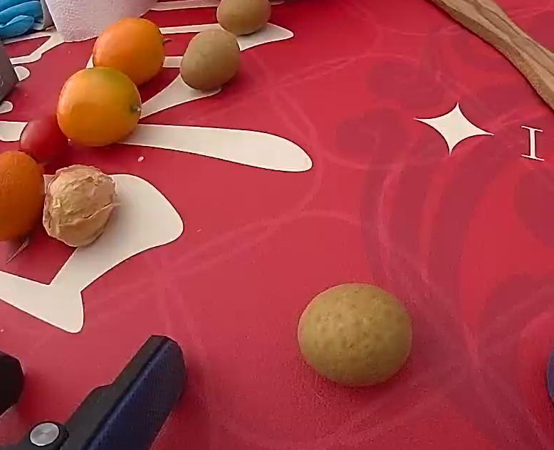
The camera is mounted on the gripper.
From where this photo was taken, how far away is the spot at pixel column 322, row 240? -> It's roughly 5.3 inches from the lens.
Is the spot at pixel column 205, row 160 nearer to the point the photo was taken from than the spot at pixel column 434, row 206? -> No
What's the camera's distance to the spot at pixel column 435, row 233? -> 5.1 inches or so.
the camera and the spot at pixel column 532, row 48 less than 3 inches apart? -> No
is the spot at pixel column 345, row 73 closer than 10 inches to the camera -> Yes
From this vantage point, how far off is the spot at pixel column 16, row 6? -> It's 10.4 inches away.
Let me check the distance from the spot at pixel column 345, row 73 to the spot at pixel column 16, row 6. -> ~10.6 inches
